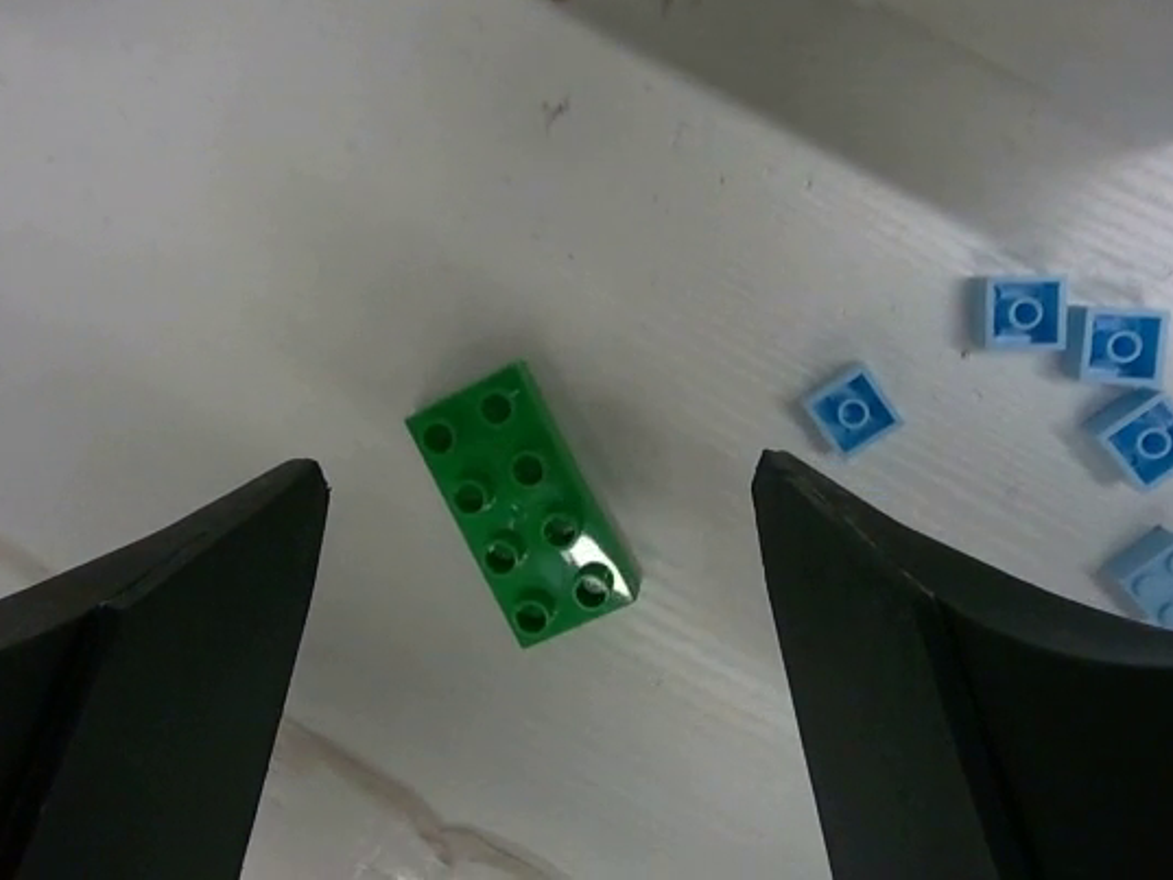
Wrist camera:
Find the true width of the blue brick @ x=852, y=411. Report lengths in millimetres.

16 millimetres.

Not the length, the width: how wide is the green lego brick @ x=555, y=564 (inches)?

1.3 inches.

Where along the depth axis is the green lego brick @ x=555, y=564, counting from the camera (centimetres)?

20.3 centimetres.

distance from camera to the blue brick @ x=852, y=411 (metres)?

0.191 metres.

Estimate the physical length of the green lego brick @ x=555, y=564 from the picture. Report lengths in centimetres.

6.1 centimetres.

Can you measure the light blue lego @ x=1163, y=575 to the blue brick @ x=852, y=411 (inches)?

2.9 inches.

